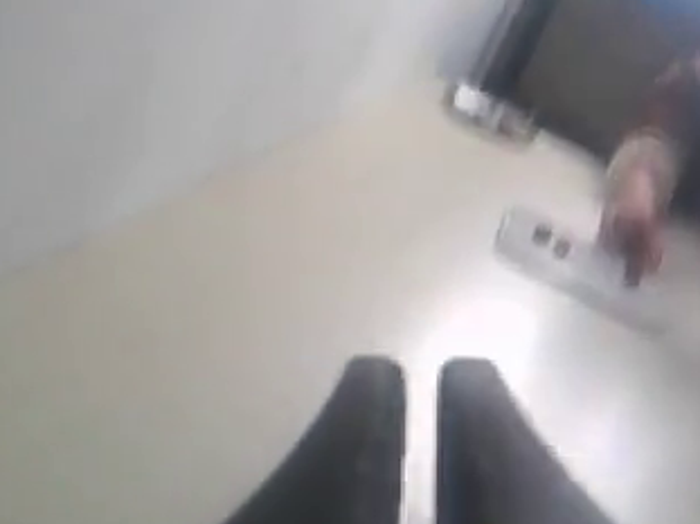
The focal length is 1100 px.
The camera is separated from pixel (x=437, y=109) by 1903 millimeters.
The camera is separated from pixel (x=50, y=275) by 928 millimeters.
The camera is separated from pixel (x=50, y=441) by 759 millimeters.
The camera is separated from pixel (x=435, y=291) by 1233 millimeters.
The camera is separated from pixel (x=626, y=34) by 3106 millimeters.
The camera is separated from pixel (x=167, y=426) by 824 millimeters.
